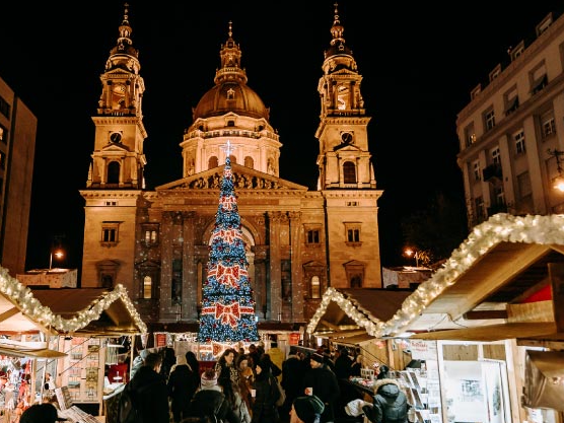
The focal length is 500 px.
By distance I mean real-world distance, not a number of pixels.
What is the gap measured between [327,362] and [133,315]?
5.59m

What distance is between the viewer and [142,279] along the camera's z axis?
124 ft

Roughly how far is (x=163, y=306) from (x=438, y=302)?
3310 centimetres

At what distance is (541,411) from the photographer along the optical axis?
5809mm

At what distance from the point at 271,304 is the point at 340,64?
879 inches

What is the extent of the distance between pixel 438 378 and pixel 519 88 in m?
27.0

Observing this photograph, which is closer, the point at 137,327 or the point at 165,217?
the point at 137,327

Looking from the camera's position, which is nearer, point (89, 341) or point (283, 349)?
point (89, 341)

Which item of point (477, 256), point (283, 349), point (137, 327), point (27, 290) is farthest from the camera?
point (283, 349)

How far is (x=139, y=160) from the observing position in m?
41.2

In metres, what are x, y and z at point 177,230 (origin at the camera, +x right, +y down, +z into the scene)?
(-8.62, 1.62, 38.92)

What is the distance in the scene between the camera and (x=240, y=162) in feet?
158

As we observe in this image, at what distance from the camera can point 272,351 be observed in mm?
20694

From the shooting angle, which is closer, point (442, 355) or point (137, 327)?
point (442, 355)

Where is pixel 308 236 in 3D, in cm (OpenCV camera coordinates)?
(193, 219, 4103)

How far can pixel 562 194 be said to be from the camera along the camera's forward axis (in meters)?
25.0

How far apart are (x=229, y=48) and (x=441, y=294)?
2101 inches

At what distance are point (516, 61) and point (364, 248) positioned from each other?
16.9m

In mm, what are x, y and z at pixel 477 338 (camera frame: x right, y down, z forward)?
(1743, 1170, 4659)

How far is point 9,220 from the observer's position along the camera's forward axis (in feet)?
128

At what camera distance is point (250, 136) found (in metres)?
48.8

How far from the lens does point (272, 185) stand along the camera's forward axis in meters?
41.5

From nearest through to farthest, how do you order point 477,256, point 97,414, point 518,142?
1. point 477,256
2. point 97,414
3. point 518,142
